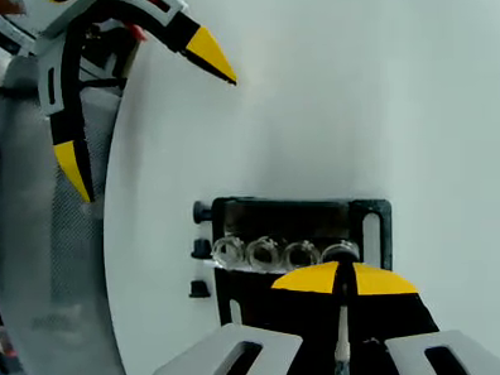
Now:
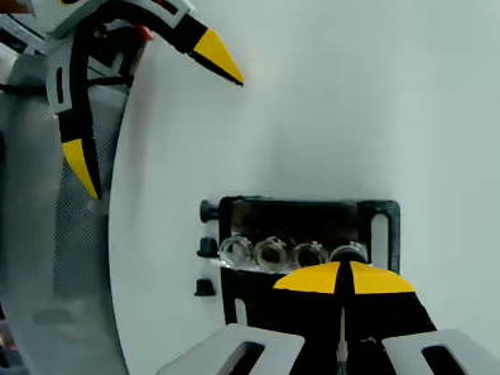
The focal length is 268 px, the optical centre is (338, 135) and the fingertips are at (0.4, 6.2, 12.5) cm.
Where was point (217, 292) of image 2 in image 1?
[211, 293]
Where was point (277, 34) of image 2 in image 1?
[269, 33]
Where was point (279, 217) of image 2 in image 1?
[271, 217]
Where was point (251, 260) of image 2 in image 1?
[244, 260]
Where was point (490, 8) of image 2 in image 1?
[482, 7]
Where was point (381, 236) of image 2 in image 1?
[373, 235]
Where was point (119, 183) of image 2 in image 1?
[113, 186]
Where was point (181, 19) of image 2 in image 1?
[173, 17]
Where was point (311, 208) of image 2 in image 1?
[302, 208]
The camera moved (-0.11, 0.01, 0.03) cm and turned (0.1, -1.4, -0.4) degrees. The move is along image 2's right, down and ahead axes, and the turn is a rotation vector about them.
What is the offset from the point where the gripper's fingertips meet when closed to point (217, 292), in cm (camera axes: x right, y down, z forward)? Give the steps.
Match in image 1: (211, 293)
Lens distortion: too large to triangulate
Estimated depth ~ 18.1 cm
Right of the camera ~ -10.2 cm
Down from the camera ~ 13.2 cm
Offset = (right, down, depth) - fingertips = (-10.2, 13.2, 18.1) - (0.4, 6.2, 12.5) = (-10.6, 7.0, 5.6) cm
Between the fingers? no
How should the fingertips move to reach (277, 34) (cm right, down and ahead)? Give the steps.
Match in image 1: (269, 33)
Lens distortion: small
With the camera's turn undone = (269, 33) rotated by (-0.1, 1.4, 0.4) degrees = (277, 34)
Parallax in x = 277 - 277 = 0 px, too small to triangulate
Estimated depth ~ 22.9 cm
Right of the camera ~ -5.6 cm
Down from the camera ~ -9.3 cm
Offset = (right, down, depth) - fingertips = (-5.6, -9.3, 22.9) - (0.4, 6.2, 12.5) = (-6.0, -15.5, 10.4) cm
Between the fingers? no
